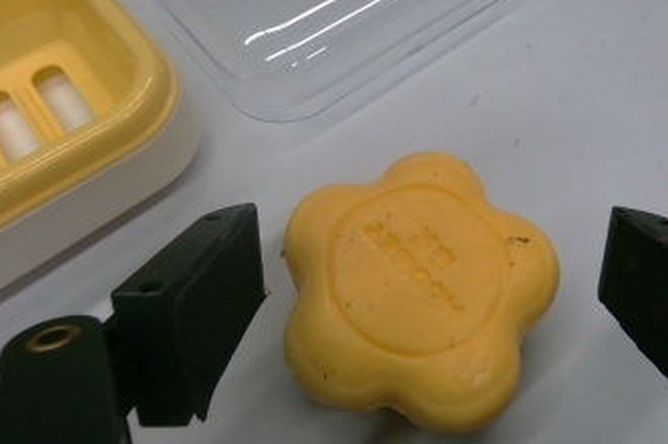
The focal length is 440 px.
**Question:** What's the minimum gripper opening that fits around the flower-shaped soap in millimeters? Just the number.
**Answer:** 58

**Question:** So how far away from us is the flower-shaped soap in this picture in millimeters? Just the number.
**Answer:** 89

